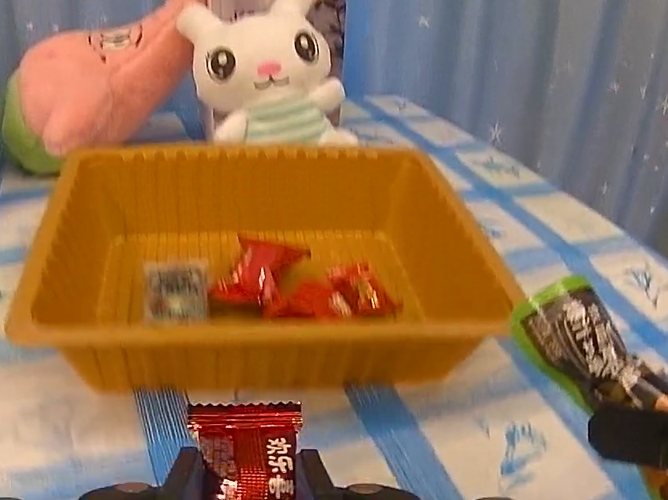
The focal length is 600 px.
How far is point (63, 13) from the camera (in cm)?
71.0
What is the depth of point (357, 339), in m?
0.280
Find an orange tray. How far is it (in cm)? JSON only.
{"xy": [82, 290], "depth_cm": 36.3}
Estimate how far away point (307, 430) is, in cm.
31.5
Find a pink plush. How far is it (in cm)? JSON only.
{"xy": [91, 82], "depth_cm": 50.5}
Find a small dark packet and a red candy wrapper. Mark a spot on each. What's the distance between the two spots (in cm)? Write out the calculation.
Small dark packet: at (176, 289), depth ≈ 36.6 cm
Red candy wrapper: at (247, 483), depth ≈ 15.3 cm
Difference across the image ≈ 7.6 cm
Depth difference = 36.6 − 15.3 = 21.3 cm
Straight-line distance = √(difference across the image² + depth difference²) = √(7.6² + 21.3²) = 22.6 cm
